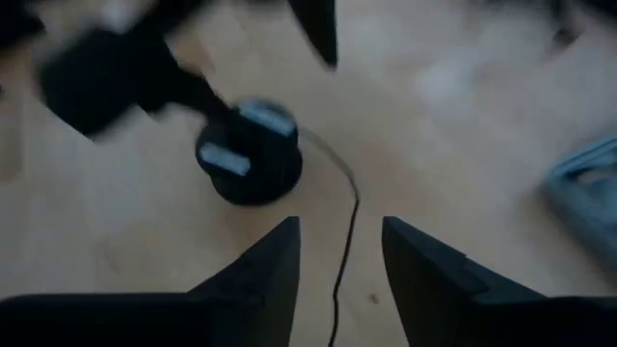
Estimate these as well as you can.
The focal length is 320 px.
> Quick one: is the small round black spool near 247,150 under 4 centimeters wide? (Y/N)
N.
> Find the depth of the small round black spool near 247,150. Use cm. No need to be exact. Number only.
20
